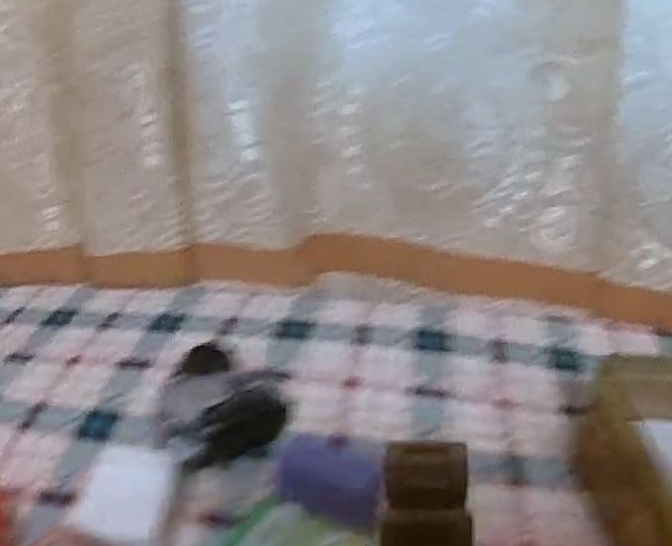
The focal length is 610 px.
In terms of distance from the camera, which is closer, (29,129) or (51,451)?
(51,451)

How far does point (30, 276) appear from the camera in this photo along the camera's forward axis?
44.6cm

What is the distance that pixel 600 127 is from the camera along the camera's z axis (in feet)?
1.15

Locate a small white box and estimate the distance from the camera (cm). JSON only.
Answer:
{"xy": [127, 501], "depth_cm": 21.2}

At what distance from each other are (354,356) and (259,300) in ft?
0.32

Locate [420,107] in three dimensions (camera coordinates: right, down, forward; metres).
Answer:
(0.050, -0.108, 0.380)

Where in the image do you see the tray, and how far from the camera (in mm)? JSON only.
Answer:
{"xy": [654, 536], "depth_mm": 184}

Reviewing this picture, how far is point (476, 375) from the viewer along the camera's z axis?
33.8 centimetres

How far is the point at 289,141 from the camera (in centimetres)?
39.1

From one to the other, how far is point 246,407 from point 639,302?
0.30 metres

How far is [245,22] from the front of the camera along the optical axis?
0.34 meters

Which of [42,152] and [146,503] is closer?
[146,503]

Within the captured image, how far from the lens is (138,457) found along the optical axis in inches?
9.23

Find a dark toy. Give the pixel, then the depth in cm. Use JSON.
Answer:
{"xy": [232, 407], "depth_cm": 24.6}

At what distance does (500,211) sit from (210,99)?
0.20 metres

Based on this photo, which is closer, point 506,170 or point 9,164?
point 506,170

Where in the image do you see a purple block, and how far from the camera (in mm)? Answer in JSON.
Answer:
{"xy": [331, 481], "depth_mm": 206}

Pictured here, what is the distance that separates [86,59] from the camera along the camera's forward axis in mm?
362

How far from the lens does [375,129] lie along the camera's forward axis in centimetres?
39.5

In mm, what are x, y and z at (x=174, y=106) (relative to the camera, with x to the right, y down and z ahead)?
(-106, -111, 379)

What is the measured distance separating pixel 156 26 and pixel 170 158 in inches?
3.57
